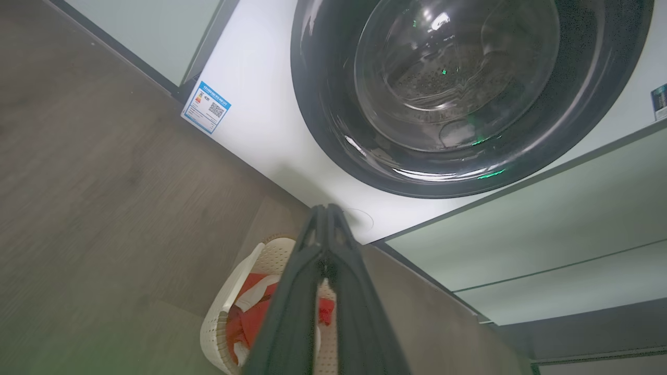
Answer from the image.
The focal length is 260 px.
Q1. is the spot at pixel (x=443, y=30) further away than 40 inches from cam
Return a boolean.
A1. False

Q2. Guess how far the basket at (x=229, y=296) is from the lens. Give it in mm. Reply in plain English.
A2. The basket at (x=229, y=296) appears at a camera distance of 336 millimeters.

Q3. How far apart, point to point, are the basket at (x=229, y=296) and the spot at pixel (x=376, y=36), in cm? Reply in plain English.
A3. The real-world distance between the basket at (x=229, y=296) and the spot at pixel (x=376, y=36) is approximately 42.4 centimeters.

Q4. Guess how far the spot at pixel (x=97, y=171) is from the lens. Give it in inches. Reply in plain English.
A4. The estimated depth of the spot at pixel (x=97, y=171) from the camera is 17.2 inches.

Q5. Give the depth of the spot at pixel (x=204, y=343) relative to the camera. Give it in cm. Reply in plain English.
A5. Measured from the camera, the spot at pixel (x=204, y=343) is 34.8 centimeters away.

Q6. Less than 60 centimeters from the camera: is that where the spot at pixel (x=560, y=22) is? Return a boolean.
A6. True

